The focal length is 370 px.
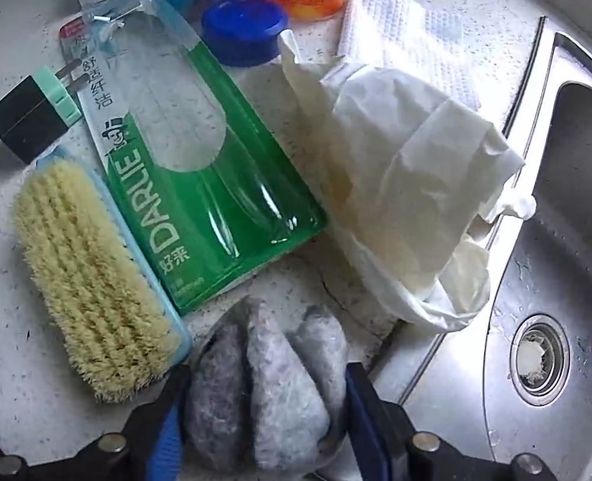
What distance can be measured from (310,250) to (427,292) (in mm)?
48

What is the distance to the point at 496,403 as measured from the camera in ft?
1.04

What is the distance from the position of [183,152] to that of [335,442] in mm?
127

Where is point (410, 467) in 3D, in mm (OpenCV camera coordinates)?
(27, 49, 66)

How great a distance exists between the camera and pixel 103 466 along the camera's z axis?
0.189ft

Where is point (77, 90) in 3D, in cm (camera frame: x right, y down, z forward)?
(-11.4, -8.4, 15.7)

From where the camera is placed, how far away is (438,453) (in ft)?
0.22

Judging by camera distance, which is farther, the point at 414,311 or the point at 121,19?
the point at 121,19

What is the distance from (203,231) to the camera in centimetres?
12.7

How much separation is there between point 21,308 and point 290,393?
0.12 m

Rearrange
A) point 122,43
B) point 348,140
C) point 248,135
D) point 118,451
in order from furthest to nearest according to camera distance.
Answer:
point 122,43 > point 248,135 > point 348,140 > point 118,451

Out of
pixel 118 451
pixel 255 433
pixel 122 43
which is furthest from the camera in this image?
pixel 122 43

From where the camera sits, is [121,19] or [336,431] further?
[121,19]

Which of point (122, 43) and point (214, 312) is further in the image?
point (122, 43)

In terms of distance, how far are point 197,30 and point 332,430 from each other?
0.19m

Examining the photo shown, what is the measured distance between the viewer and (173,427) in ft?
0.27

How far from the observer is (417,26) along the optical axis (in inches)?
7.39

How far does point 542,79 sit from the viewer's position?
0.20 meters

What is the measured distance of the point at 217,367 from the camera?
93 millimetres

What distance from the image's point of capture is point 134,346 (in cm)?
10.0

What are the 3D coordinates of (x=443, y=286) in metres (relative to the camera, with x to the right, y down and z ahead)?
(0.050, 0.014, 0.115)

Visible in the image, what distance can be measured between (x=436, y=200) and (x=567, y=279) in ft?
1.38
